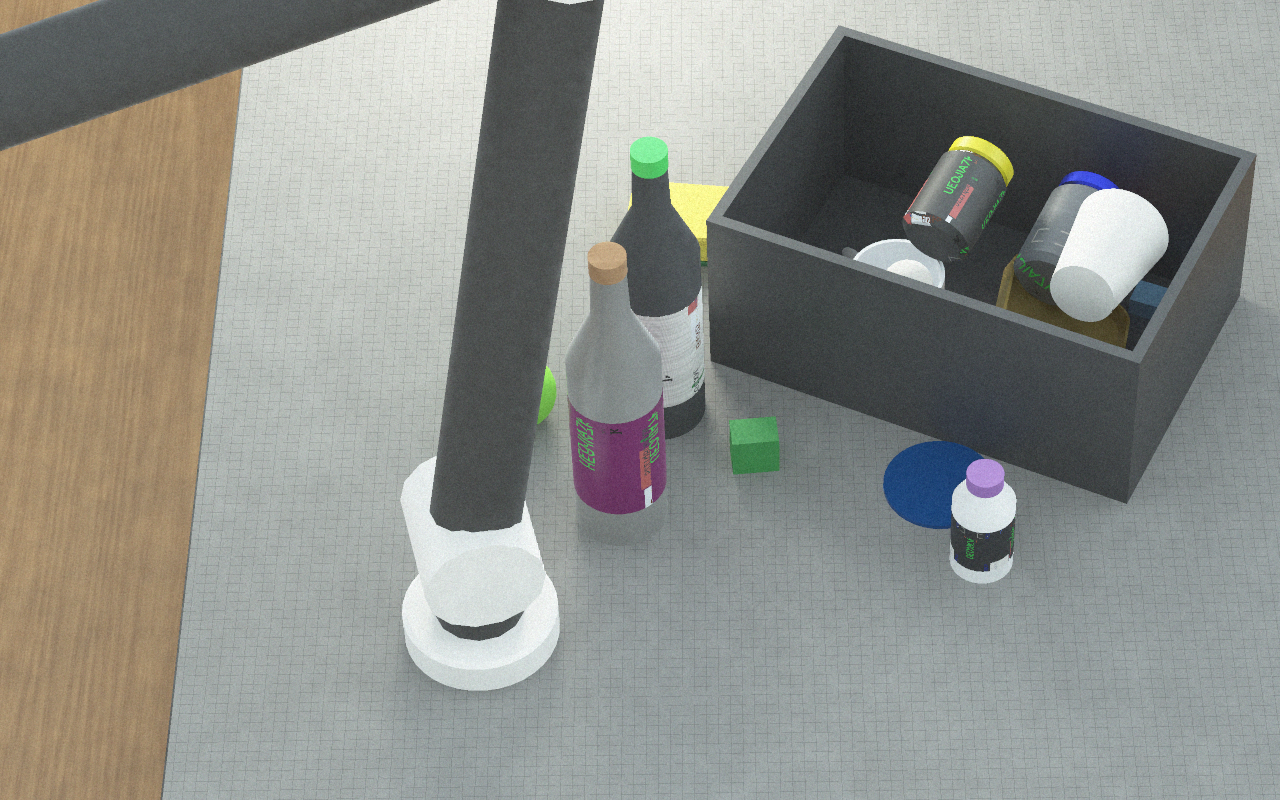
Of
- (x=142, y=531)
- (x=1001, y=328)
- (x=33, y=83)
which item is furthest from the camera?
(x=142, y=531)

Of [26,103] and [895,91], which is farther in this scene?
[895,91]

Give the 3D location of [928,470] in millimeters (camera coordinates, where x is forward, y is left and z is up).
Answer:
(3155, -239, -58)

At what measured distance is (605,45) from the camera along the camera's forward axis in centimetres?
352.2

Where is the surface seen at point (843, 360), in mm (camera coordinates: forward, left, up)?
(3169, -169, 33)

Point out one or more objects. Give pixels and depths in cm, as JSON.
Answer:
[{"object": "cup", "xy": [1107, 253], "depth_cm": 306.0}, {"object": "coaster", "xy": [927, 481], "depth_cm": 314.7}]

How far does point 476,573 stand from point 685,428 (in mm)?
331

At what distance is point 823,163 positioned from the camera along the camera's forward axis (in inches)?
131.09

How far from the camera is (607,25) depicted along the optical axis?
11.614 feet

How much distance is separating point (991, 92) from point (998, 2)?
32.8cm

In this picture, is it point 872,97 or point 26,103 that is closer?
point 26,103

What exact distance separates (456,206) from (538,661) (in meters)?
0.53

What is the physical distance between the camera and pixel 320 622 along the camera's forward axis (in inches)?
121.04

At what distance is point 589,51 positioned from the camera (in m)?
2.59

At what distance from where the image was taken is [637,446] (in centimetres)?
303.2

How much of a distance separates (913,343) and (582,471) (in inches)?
11.50

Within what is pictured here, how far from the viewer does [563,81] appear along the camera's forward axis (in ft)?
8.51

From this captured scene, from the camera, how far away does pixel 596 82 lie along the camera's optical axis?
348.9cm
